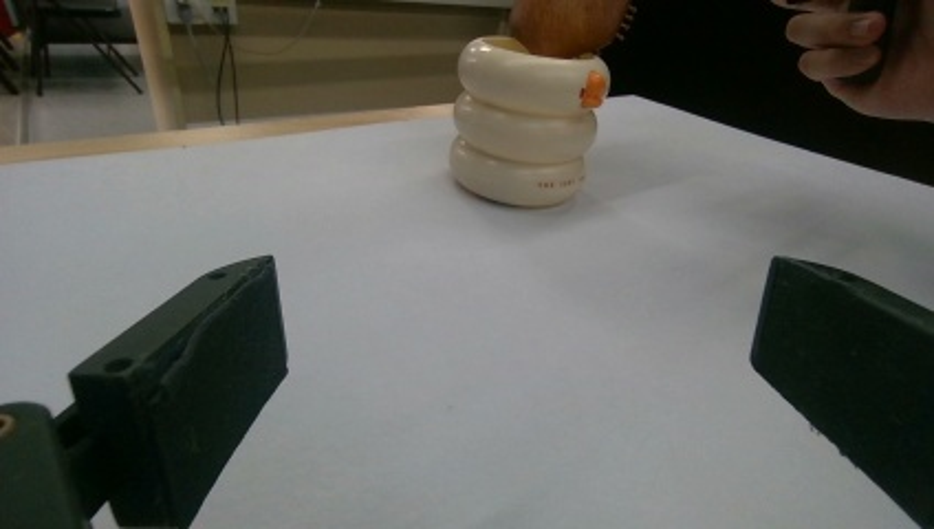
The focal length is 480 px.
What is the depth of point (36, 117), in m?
2.241
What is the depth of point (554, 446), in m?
0.177
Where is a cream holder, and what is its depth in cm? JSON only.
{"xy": [529, 100], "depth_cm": 29.7}
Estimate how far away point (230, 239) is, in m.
0.271
